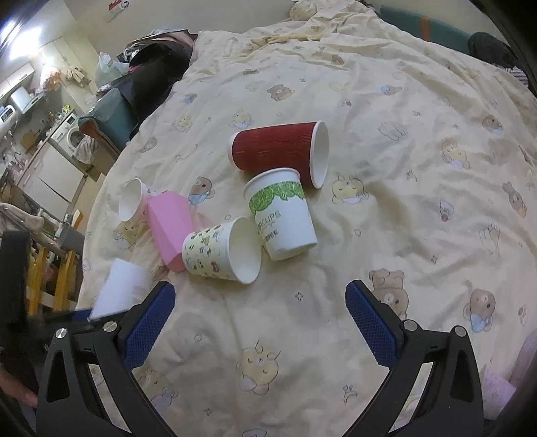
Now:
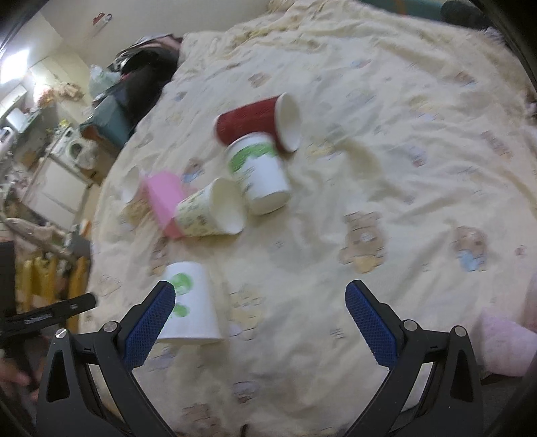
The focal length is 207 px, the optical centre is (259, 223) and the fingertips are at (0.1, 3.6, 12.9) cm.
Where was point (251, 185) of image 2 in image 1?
[277, 233]
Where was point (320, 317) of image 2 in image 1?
[335, 376]
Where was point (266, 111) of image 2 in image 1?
[297, 141]
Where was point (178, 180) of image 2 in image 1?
[184, 203]
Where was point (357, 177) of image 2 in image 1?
[384, 227]
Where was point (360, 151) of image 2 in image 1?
[390, 199]
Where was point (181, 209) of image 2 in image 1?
[190, 248]
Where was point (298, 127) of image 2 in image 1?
[326, 159]
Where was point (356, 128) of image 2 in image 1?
[387, 170]
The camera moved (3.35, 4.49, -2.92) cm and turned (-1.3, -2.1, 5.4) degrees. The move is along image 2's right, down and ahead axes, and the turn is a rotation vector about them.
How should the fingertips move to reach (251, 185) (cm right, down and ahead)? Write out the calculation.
In image 1: (277, 233)
Lens distortion: small
Without the rotation = (277, 233) rotated by (1.3, 2.1, -5.4) degrees = (285, 226)
Shift in y = 226 - 185 = 41 px
Pixels from centre = 226 - 223 = 3 px
Depth = (focal length * move down - pixels from centre * move ahead) / shift = (207 * 4.49 - 3 * (-2.92)) / 41 = (929.43 - (-8.76)) / 41 = 938.19 / 41 = 22.9 cm
Right of the camera = (x - centre x) * depth / focal length = (251 - 259) * 22.9 / 207 = -0.9 cm
Down from the camera = (y - centre y) * depth / focal length = (185 - 223) * 22.9 / 207 = -4.2 cm
Offset = (right, down, depth) - fingertips = (-0.9, -4.2, 22.9) - (0.1, 3.6, 12.9) = (-1.0, -7.8, 10.0) cm
Between the fingers? no
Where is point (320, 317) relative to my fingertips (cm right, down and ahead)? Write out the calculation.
In image 1: (335, 376)
Lens distortion: too large to triangulate
Estimated depth ≈ 17.8 cm
Right of the camera ≈ 5.8 cm
Down from the camera ≈ 9.0 cm
Offset = (right, down, depth) - fingertips = (5.8, 9.0, 17.8) - (0.1, 3.6, 12.9) = (5.7, 5.4, 4.9) cm
Between the fingers? no
